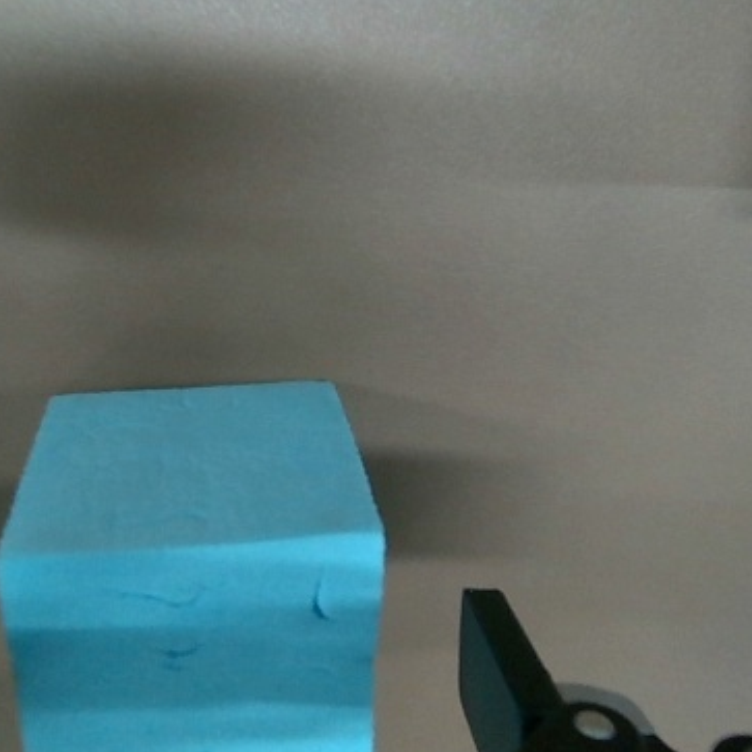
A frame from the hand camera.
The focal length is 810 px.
<question>How far vertically does the blue block near (191, 554) sit from the gripper's forward line, in the gripper's own frame? Answer in inches. Just the number. Positive means up.</question>
<answer>1.0</answer>
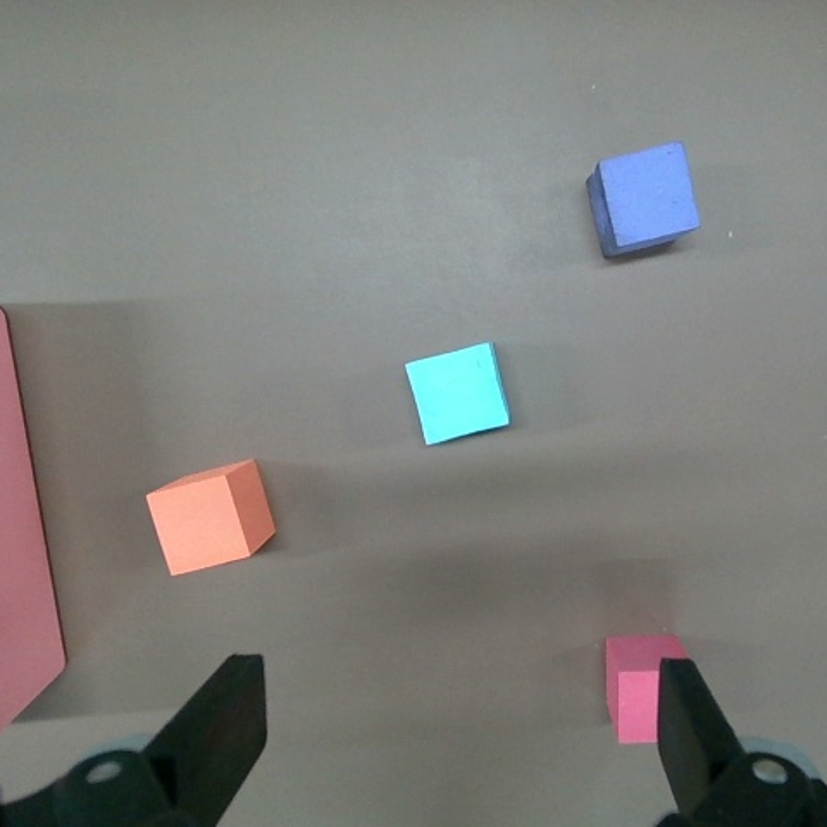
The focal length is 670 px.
<question>How far vertically does the free blue block near (641, 190) sit from the gripper's forward line, in the gripper's own frame? Answer in inches. Just the number. Use signs: + is up.</question>
<answer>7.6</answer>
